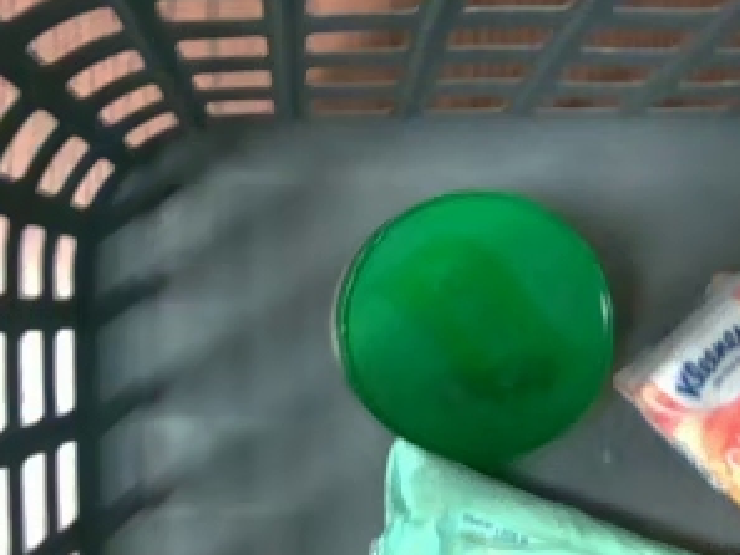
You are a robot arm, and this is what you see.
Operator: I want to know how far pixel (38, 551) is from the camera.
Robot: It's 21.9 cm away.
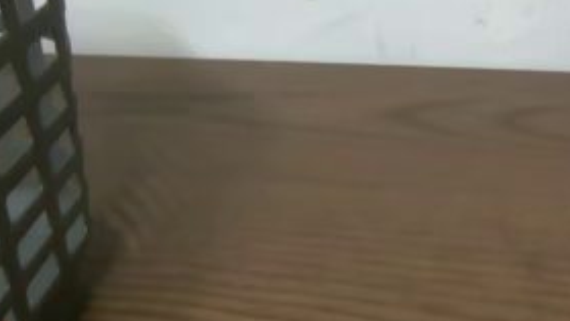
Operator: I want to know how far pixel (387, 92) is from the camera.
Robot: It's 55.7 cm away.
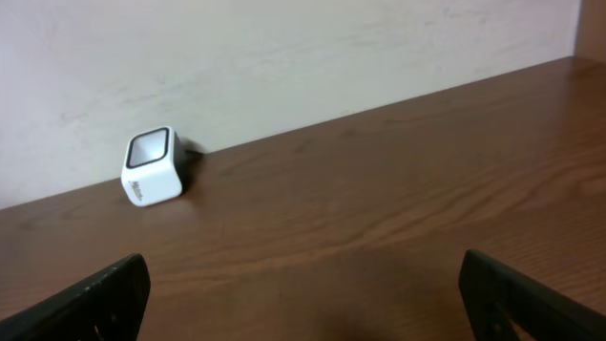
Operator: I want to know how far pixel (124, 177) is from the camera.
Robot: It's 47.5 cm away.
